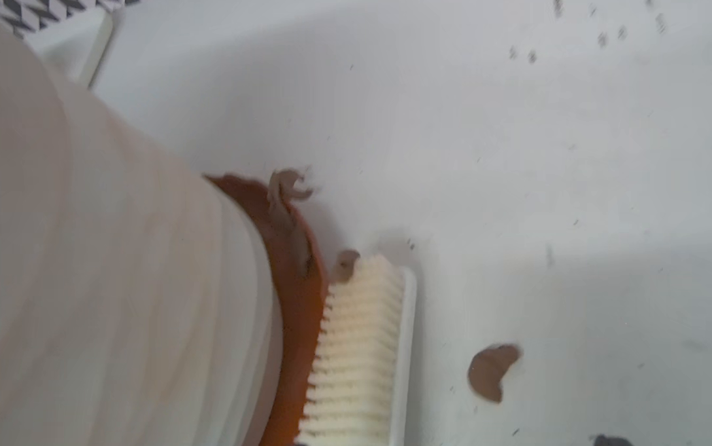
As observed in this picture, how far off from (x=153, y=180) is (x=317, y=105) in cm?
15.0

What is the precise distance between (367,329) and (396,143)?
111 millimetres

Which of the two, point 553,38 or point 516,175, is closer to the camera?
point 516,175

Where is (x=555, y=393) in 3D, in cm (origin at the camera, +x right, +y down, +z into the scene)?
(7.9, 6.2, 16.5)

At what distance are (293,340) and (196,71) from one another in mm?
259

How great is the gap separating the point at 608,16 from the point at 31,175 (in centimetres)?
26.9

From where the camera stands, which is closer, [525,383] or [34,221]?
[34,221]

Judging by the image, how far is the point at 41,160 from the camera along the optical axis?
0.435ft

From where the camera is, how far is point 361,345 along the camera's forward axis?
18.4 centimetres

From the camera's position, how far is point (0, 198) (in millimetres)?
122

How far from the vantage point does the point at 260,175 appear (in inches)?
11.51

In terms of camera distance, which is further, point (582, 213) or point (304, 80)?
point (304, 80)

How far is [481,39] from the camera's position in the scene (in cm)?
26.2

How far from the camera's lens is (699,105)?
0.606 ft

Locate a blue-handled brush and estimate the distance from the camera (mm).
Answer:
(362, 338), 184 mm

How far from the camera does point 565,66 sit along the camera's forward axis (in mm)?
226

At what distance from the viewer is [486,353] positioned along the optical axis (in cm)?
18.1

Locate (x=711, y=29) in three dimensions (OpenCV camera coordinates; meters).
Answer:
(0.184, -0.093, 0.197)
